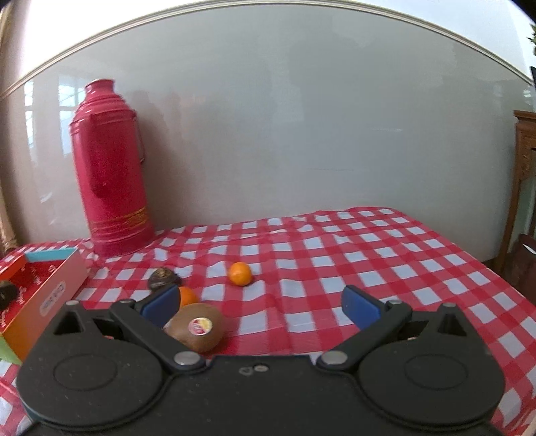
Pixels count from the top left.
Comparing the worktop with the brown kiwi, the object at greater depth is the worktop.
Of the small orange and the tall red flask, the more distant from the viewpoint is the tall red flask.
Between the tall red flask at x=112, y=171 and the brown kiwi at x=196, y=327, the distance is 13.3 in.
